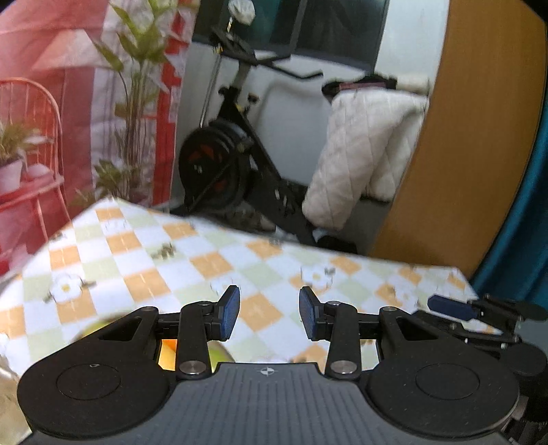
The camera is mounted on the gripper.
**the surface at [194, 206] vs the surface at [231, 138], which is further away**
the surface at [194, 206]

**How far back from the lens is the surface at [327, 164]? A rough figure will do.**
roughly 787 millimetres

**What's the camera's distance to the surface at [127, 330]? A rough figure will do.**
roughly 82 millimetres

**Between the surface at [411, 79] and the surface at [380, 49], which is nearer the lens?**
the surface at [411, 79]

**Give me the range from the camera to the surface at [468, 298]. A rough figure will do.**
roughly 442 millimetres

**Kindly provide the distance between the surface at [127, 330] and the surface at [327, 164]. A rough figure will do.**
roughly 787 millimetres

